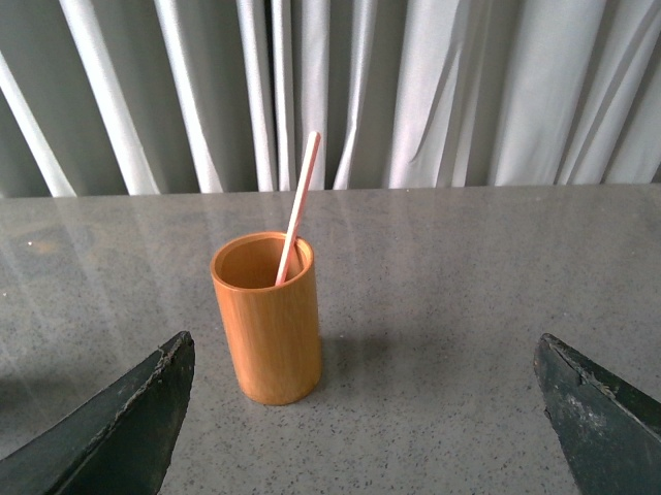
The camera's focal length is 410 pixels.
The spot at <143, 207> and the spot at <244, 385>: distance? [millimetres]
441 millimetres
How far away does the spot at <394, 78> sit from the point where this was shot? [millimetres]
635 millimetres
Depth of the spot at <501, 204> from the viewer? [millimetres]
657 millimetres
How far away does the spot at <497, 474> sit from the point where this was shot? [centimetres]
30.4 centimetres
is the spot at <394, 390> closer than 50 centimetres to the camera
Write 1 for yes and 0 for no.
1
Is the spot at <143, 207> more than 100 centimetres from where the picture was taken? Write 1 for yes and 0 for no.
0
